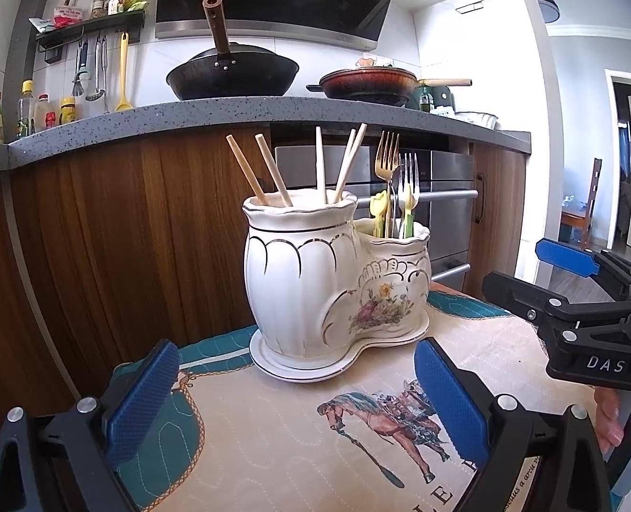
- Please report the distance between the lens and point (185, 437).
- 16.9 cm.
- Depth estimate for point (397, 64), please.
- 116.0 cm.
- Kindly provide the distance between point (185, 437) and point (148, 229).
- 34.2 cm.
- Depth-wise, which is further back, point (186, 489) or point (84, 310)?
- Point (84, 310).
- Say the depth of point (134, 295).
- 42.2 cm.
